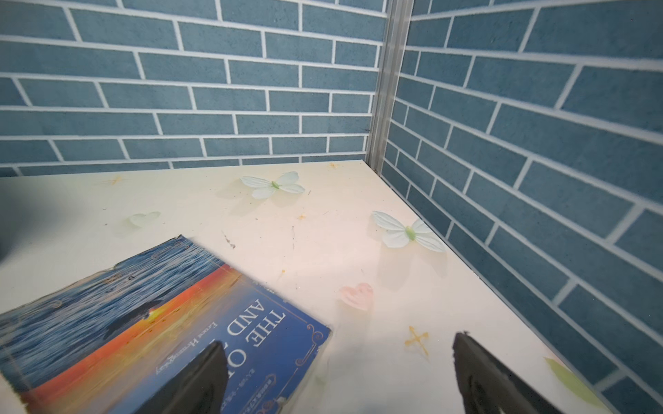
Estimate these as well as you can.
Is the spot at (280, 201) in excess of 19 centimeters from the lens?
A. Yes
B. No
A. Yes

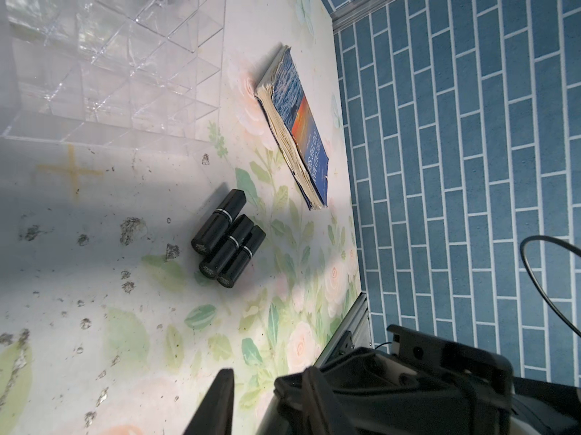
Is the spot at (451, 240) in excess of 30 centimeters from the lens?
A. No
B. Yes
B. Yes

